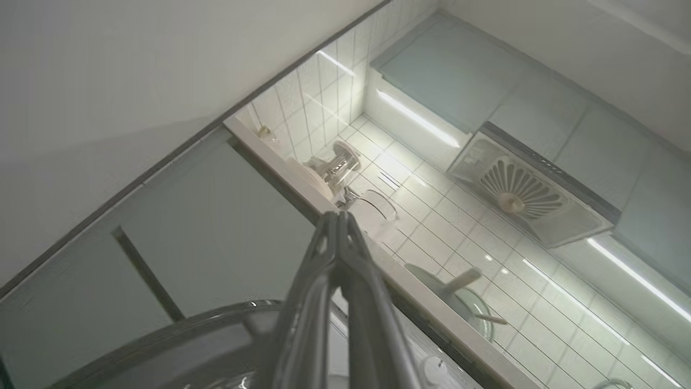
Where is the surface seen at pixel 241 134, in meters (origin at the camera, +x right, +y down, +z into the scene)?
(-0.298, -0.152, 0.770)

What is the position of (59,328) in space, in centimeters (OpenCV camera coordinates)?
(-66.6, 33.3, 58.1)

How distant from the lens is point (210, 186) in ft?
2.371

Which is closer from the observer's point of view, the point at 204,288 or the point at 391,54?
the point at 204,288

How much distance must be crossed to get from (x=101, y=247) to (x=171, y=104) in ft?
1.343

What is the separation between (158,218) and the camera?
2.251 feet

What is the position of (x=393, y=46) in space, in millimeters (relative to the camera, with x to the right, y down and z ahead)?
(233, -657, 1235)

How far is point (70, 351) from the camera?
0.561 metres

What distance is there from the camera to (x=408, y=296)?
613 mm

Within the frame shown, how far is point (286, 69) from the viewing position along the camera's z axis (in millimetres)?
864

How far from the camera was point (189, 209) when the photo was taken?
2.285 ft

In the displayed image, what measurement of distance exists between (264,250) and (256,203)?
130 millimetres

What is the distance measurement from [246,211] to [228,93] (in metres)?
0.351

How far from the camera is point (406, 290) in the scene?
61.7 cm

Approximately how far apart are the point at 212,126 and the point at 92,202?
365 millimetres

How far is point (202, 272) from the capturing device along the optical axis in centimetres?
63.2

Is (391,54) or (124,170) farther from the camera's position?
(391,54)

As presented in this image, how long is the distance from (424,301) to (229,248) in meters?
0.484

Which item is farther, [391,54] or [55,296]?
[391,54]

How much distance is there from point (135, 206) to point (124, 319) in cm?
28.2

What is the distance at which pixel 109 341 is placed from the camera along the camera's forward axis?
0.569 meters
